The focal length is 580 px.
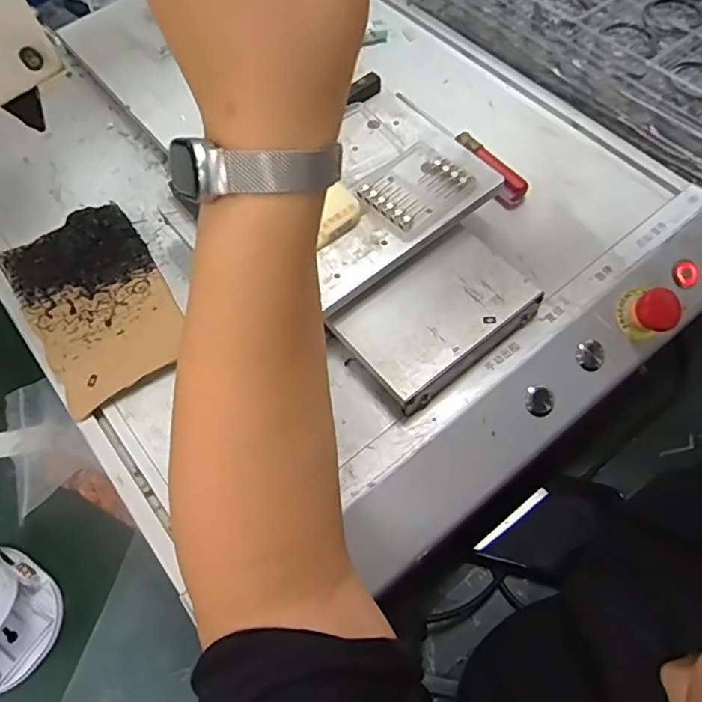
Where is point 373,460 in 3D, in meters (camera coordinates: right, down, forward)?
(0.014, 0.067, 0.357)

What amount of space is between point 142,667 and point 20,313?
11.15 inches

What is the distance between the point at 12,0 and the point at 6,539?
1.354 ft

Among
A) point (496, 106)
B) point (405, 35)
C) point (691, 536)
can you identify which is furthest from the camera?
point (405, 35)

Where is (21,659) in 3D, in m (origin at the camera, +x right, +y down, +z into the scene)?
(-0.257, 0.241, 0.453)

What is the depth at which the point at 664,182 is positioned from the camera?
1.454 feet

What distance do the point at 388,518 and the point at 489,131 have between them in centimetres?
32.4

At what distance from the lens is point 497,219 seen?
0.437 meters

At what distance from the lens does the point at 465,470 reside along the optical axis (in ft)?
1.184

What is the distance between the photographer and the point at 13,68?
287 mm

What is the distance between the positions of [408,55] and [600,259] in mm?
272

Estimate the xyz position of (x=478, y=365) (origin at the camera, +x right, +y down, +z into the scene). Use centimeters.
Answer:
(8.4, 1.0, 38.2)

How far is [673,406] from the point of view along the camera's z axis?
0.515m

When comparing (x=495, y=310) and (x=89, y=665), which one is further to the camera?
(x=89, y=665)

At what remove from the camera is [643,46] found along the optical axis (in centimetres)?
46.1

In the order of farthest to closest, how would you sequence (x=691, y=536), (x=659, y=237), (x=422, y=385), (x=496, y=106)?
(x=496, y=106) > (x=659, y=237) > (x=422, y=385) > (x=691, y=536)

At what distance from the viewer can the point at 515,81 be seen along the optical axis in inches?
19.94

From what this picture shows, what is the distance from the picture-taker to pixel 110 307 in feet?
1.355

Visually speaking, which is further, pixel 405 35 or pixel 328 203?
pixel 405 35

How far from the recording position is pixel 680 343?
537 millimetres

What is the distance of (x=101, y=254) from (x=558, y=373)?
334 millimetres

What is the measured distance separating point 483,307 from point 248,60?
23.5 centimetres
